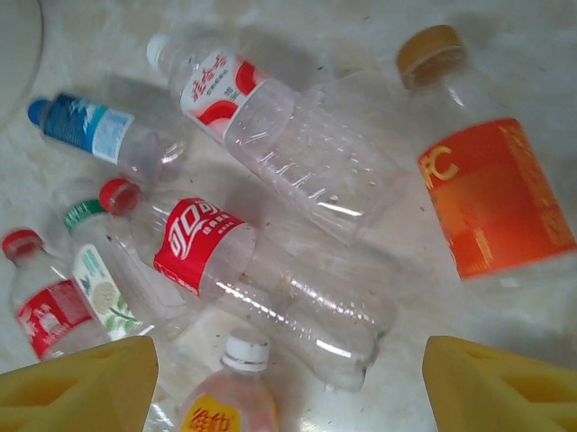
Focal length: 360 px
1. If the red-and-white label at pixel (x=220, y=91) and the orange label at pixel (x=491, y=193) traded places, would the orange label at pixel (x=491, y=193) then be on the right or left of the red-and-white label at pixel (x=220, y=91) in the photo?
Left
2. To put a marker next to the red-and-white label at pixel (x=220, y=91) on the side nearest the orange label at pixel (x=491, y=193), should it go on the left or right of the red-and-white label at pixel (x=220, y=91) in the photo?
Right
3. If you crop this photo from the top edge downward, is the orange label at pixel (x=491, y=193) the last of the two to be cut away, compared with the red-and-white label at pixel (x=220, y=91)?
Yes
